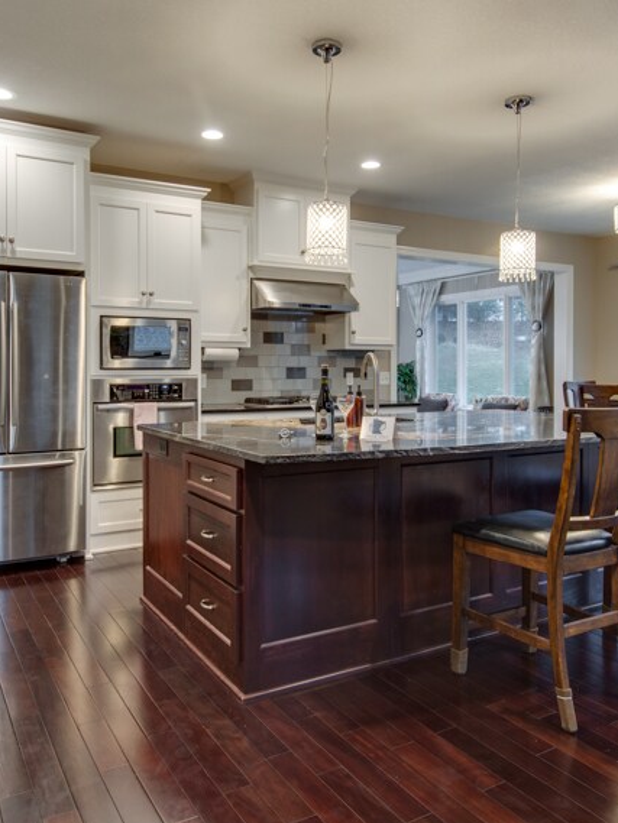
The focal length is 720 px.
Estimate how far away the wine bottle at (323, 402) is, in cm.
285.8
